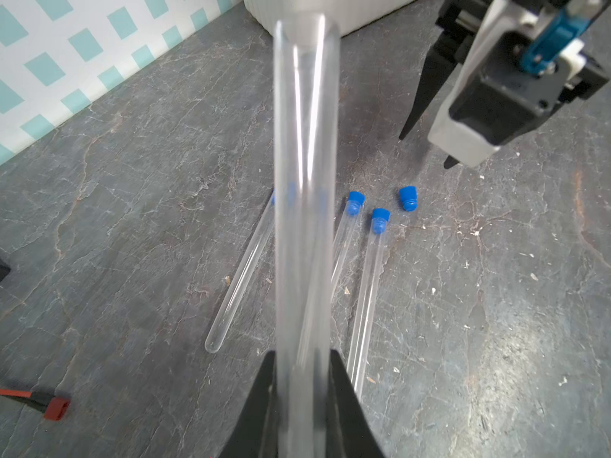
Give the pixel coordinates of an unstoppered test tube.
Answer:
[305, 158]

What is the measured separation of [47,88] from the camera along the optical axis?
0.344 metres

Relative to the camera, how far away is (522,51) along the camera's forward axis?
0.376ft

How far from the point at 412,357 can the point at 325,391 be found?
0.168 metres

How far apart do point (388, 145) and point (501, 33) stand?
0.565 feet

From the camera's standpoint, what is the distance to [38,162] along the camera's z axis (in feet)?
1.036

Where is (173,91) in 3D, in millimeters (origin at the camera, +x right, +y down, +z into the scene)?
(-188, -184, 356)

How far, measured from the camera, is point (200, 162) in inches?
11.88

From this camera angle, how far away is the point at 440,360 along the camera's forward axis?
0.208 metres

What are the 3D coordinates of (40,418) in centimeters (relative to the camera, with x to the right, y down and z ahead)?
(-21.4, 14.3, 20.7)

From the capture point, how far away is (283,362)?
0.224 feet

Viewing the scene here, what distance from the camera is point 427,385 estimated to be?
0.662 ft

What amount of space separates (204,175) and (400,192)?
0.710 ft

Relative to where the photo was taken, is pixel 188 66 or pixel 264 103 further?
pixel 188 66

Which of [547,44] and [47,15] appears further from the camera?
[47,15]

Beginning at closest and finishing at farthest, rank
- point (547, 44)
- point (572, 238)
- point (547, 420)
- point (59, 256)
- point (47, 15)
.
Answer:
point (547, 44) → point (547, 420) → point (572, 238) → point (59, 256) → point (47, 15)

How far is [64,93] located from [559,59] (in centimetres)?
53.7

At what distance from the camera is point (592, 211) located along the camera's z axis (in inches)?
9.88
